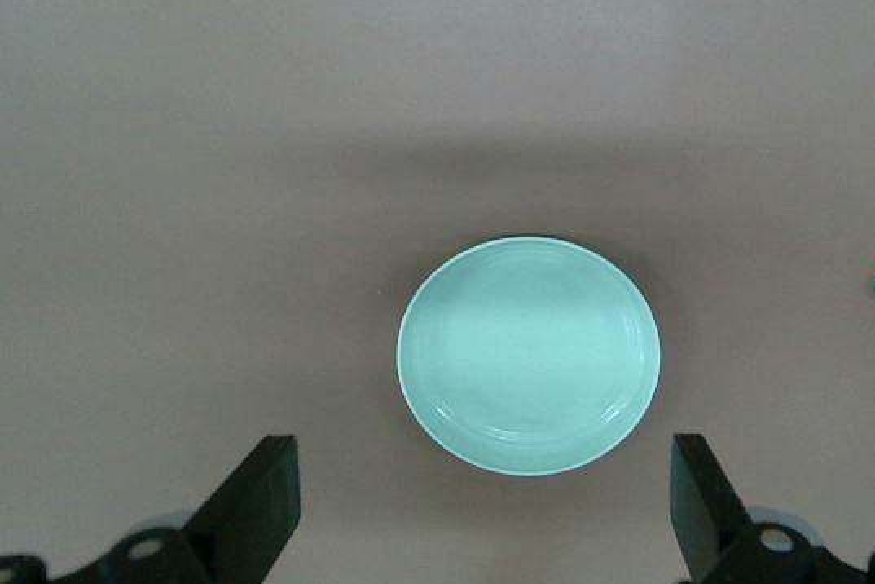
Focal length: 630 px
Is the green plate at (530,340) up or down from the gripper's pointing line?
down
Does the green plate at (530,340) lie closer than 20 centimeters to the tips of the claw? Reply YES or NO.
NO
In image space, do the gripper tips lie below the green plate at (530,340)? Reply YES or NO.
YES
